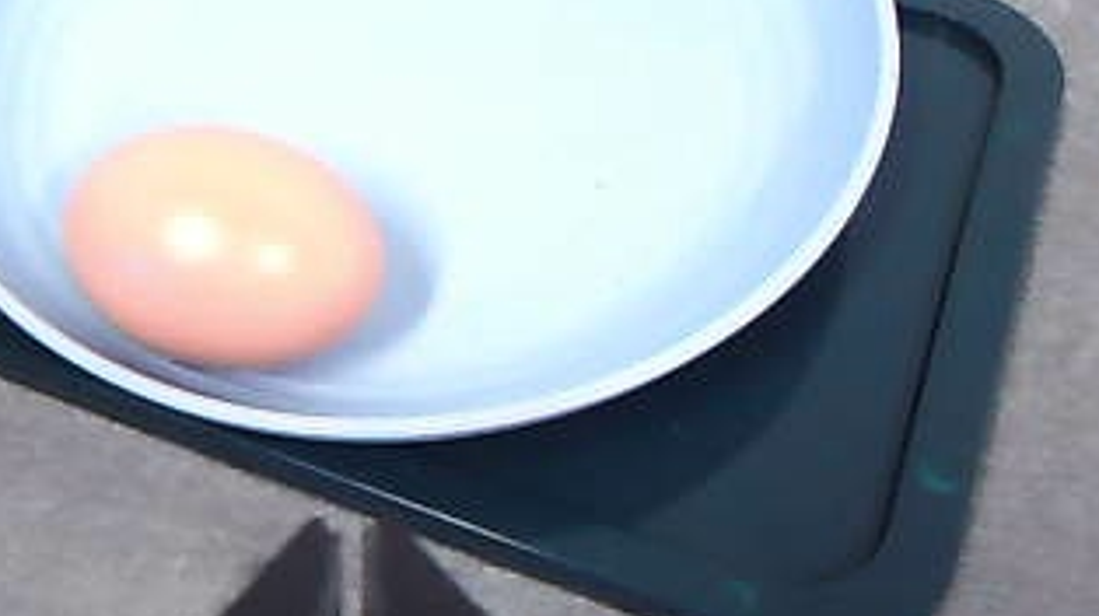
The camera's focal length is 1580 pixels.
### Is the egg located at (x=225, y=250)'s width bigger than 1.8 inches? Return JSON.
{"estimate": true}

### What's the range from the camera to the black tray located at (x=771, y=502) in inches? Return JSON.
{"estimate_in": 10.9}

